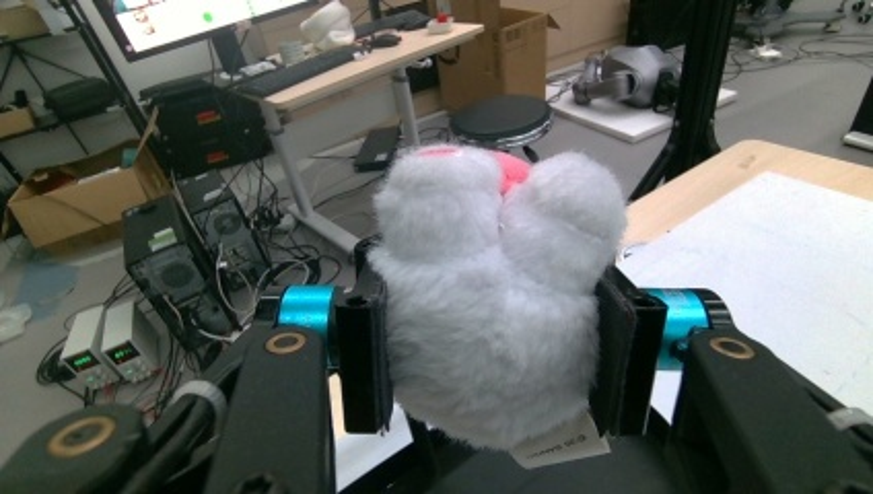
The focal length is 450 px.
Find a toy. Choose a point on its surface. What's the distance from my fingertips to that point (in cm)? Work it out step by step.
Where the fingertips would meet: pixel (474, 276), depth: about 11.4 cm
Toy: pixel (495, 309), depth: about 8.0 cm
Ahead = object depth - fingertip depth = 8.0 - 11.4 = -3.4 cm
Right of the fingertips: about 0.1 cm
Down from the fingertips: about 0.4 cm
Total distance = sqrt(ahead^2 + right^2 + down^2) = sqrt((-3.4)^2 + 0.1^2 + 0.4^2) = 3.4 cm
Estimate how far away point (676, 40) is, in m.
2.78
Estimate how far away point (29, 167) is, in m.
2.32
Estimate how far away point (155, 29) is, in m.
1.22
